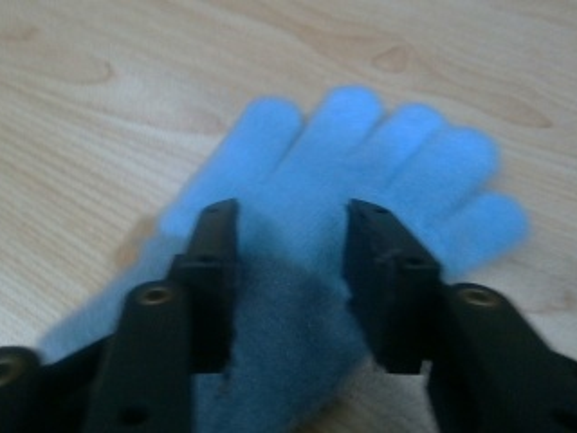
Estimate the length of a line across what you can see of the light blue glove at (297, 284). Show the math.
Physical size ~ 6.2 cm
Edges: (203, 170), (359, 359)
Size in pixels = sqrt((359 - 203)**2 + (359 - 170)**2) = 245 px
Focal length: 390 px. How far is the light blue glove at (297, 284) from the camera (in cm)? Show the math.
Depth = focal length * physical size / size in pixels = 390 * 6.2 / 245 = 9.9 cm
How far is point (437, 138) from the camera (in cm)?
10.7
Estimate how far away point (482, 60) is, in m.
0.144
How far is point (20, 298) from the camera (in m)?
0.113
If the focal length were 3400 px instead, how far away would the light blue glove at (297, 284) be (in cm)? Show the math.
Depth = focal length * physical size / size in pixels = 3400 * 6.2 / 245 = 86.0 cm
